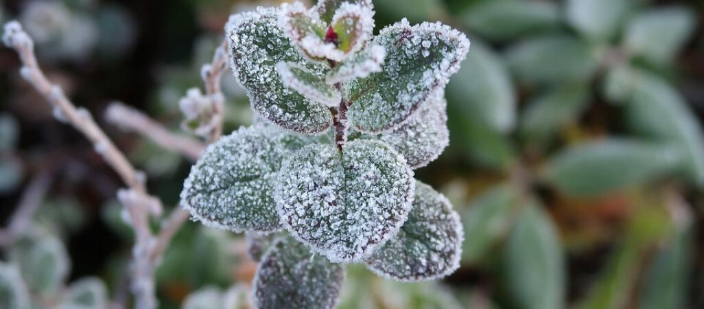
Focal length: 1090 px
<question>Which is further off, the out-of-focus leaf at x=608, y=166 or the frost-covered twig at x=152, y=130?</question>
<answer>The out-of-focus leaf.</answer>
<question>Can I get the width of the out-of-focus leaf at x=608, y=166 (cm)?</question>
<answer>Roughly 0.9 centimetres.</answer>
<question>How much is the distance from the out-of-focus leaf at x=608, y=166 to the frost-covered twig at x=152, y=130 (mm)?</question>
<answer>Roughly 87 millimetres.</answer>
